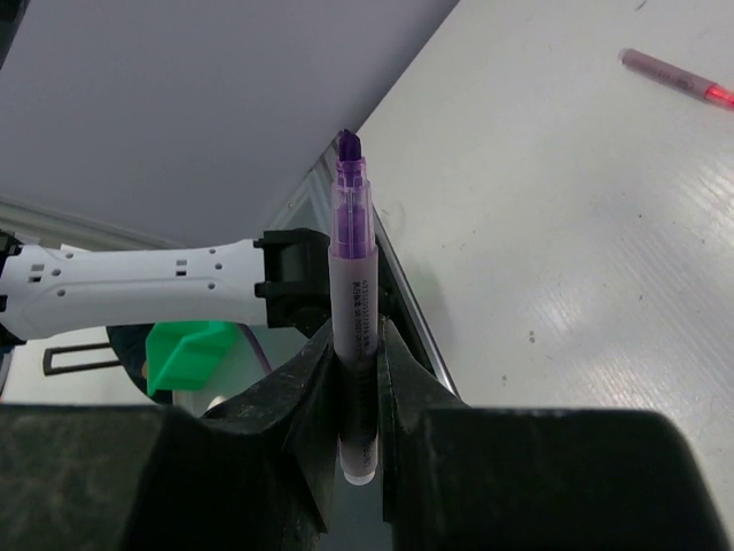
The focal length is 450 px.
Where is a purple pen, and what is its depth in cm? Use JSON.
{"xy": [352, 251], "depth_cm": 9.6}
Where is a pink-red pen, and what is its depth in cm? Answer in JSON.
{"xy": [661, 71], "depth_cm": 32.8}
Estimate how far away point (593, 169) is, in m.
0.355
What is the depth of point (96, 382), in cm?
203.8
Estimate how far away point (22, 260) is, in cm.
34.2
